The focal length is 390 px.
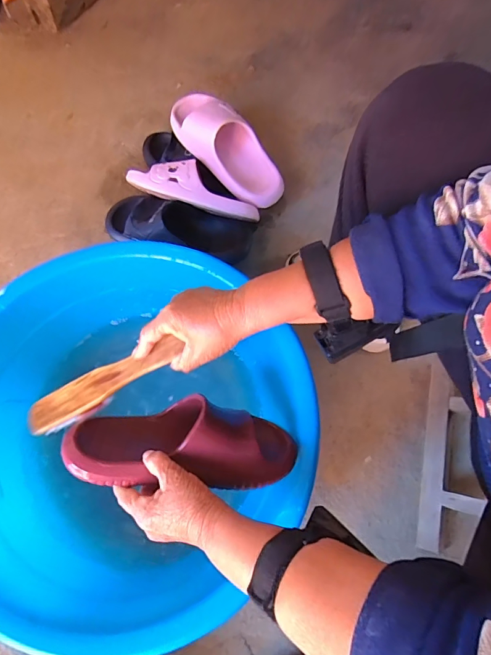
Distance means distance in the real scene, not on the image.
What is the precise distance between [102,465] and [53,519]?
8.00 inches

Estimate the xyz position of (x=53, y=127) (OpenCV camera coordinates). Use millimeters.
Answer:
(-417, -434, 811)

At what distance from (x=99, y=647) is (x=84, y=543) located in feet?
0.505

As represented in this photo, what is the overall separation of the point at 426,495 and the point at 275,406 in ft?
0.852

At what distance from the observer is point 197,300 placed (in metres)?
0.365

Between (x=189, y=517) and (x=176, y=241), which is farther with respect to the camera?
(x=176, y=241)

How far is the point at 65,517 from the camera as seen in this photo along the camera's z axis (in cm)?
51.5

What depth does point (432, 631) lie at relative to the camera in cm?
22.2

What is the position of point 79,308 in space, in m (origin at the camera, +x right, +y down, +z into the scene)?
(-0.251, -0.029, 0.570)

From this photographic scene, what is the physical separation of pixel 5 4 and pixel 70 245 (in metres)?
0.633

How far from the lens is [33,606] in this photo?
1.281 feet

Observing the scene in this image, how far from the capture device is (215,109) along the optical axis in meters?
0.653

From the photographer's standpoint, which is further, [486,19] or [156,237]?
[486,19]

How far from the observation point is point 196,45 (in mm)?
889

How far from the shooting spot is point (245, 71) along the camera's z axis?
2.863 feet

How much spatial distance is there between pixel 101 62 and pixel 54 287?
0.639 m

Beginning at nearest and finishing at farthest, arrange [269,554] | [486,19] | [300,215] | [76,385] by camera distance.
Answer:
[269,554], [76,385], [300,215], [486,19]

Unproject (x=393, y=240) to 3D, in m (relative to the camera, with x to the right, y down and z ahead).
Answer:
(0.114, -0.069, 0.311)

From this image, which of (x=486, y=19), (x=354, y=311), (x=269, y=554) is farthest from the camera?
(x=486, y=19)

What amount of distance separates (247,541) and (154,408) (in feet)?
1.018

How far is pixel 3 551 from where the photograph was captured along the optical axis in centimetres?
43.3

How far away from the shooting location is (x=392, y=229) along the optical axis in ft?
1.027

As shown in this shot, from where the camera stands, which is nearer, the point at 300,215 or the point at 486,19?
the point at 300,215
